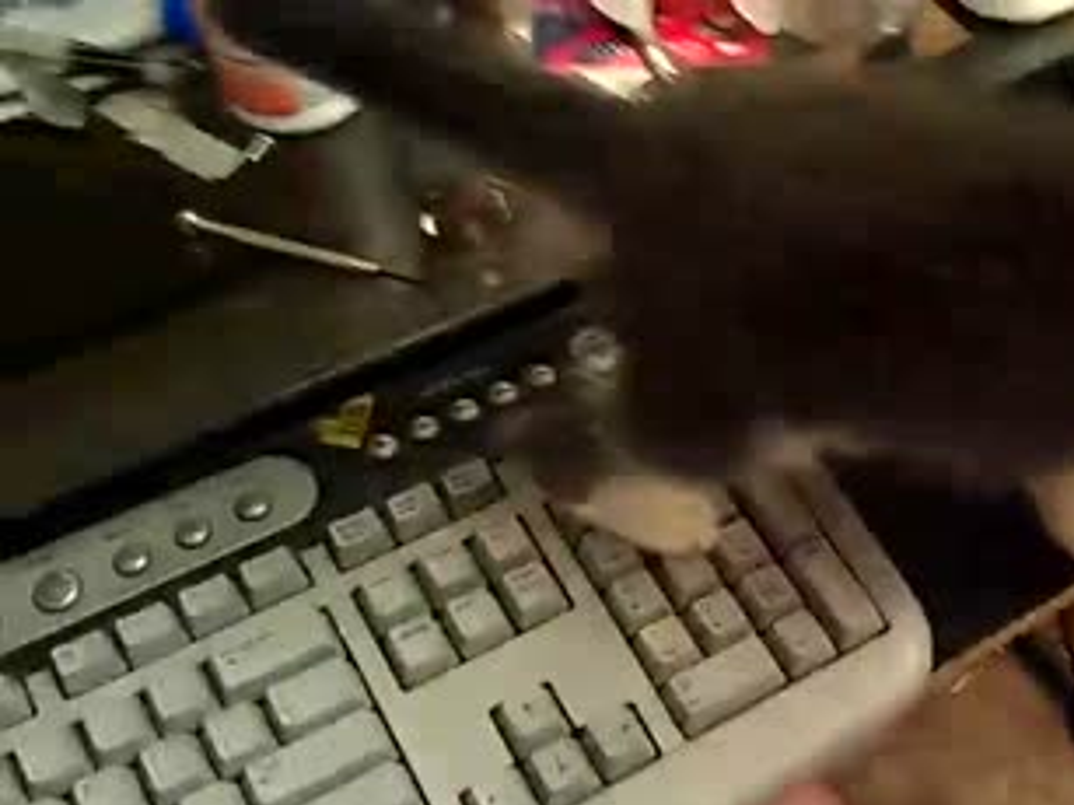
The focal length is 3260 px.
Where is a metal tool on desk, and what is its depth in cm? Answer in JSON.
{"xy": [288, 246], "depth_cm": 104.3}
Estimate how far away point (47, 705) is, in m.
0.926
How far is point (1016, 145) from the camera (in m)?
0.988
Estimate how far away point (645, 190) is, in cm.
99.1
